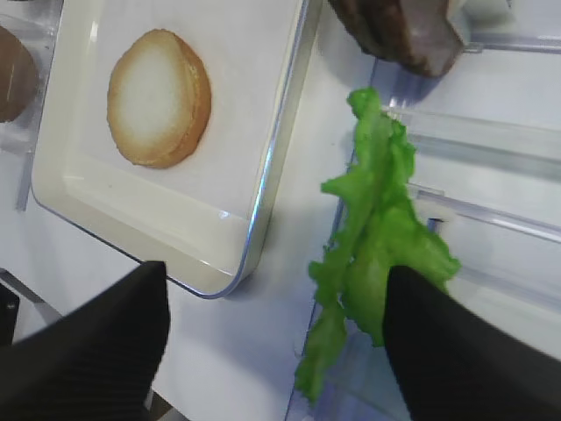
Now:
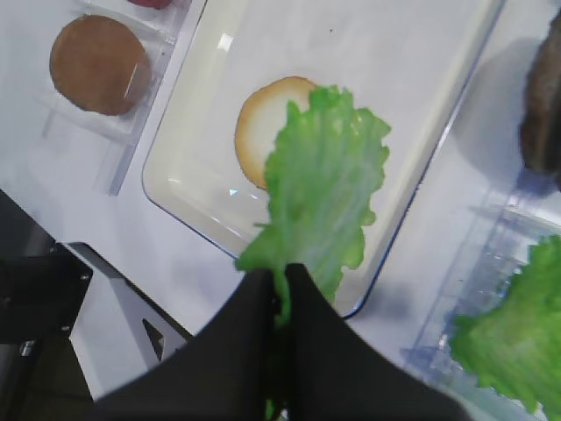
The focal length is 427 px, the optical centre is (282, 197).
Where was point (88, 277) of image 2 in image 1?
[14, 305]
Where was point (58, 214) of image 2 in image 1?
out of view
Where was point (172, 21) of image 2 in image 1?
[52, 10]
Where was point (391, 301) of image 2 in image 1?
[285, 264]
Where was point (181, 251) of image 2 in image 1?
[84, 256]
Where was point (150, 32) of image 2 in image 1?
[34, 30]
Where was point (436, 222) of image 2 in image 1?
[318, 160]
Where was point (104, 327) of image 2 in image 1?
hidden
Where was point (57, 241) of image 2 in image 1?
out of view
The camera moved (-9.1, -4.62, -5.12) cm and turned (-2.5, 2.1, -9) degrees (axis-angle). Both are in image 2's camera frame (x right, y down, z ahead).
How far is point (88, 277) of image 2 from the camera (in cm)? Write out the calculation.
In image 1: (14, 305)
Lens distortion: small
Without the rotation = (14, 305) rotated by (2.5, -2.1, 9) degrees = (-19, 243)
Shift in x = -19 - 88 = -107 px
Pixels from centre = -19 - 282 = -301 px
Depth = (focal length · move right - pixels from centre · move ahead) / shift = (427 · (-9.1) - (-301) · (-5.12)) / (-107) = (-3885.7 - 1541.12) / (-107) = -5426.82 / (-107) = 50.7 cm
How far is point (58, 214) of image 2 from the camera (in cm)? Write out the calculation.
In image 1: out of view, so can't triangulate
Depth by eye ≈ 53.4 cm
